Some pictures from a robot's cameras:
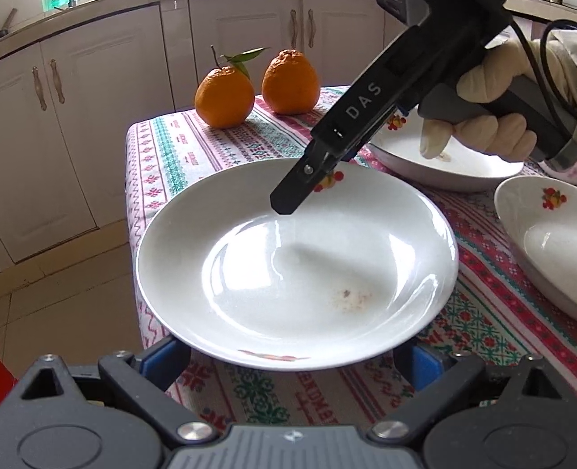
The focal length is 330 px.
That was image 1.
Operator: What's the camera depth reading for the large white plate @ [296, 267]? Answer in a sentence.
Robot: It's about 7.2 in away.
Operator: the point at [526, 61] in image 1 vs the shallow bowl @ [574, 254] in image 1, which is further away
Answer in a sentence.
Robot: I'd go with the shallow bowl @ [574, 254] in image 1.
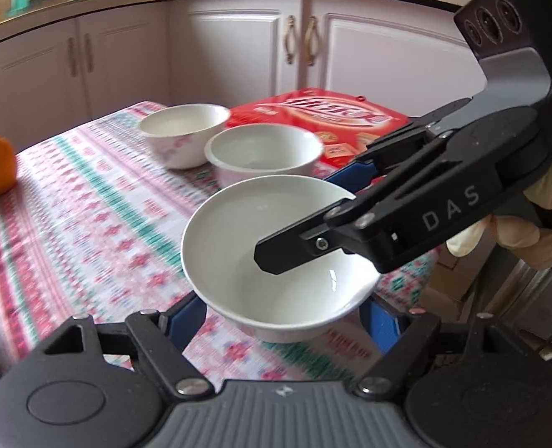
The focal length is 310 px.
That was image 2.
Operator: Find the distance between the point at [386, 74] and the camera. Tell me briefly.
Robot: 26.1 in, roughly.
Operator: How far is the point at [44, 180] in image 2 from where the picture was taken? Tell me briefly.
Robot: 13.3 in.
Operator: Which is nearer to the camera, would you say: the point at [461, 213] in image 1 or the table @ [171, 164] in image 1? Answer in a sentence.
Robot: The point at [461, 213] in image 1 is the nearer one.
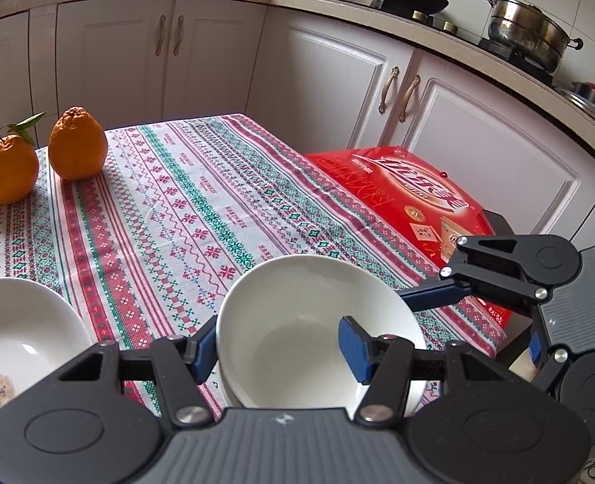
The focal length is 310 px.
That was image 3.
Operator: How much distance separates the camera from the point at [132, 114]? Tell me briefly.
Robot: Estimated at 36.0 in.
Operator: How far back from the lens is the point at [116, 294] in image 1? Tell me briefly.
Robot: Estimated at 37.7 in.
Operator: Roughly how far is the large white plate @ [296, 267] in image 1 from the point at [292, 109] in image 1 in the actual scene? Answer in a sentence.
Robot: My estimate is 12.5 in.
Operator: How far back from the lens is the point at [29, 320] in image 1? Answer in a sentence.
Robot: It's 33.9 in away.
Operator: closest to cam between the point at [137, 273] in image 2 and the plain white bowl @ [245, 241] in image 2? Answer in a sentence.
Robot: The plain white bowl @ [245, 241] in image 2 is closer.
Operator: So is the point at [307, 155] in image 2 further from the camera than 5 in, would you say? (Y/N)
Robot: Y
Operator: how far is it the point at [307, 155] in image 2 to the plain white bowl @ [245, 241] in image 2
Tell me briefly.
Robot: 6.0 in
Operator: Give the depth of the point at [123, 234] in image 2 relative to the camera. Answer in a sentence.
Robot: The point at [123, 234] in image 2 sits about 10.4 in away.
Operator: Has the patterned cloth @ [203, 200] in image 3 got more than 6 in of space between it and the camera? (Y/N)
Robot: Y
